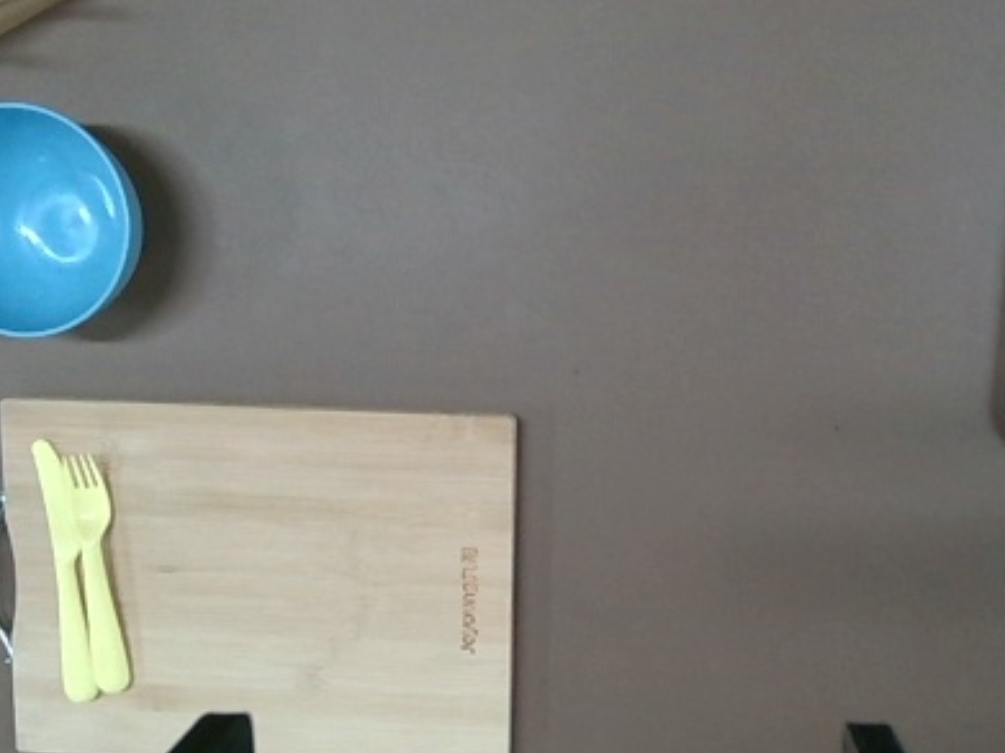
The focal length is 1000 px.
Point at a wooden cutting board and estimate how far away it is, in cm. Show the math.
Pixel: (309, 558)
Edges: (15, 580), (509, 597)
Span in the image = √((509 − 15)² + (597 − 580)²) = 494 px
Real span ≈ 32.4 cm
Distance from the camera = focal length × real span ÷ span in the image = 1000 × 32.4 ÷ 494 = 65.6 cm
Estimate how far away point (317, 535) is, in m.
0.634
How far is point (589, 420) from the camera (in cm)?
63.2
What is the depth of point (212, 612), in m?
0.643
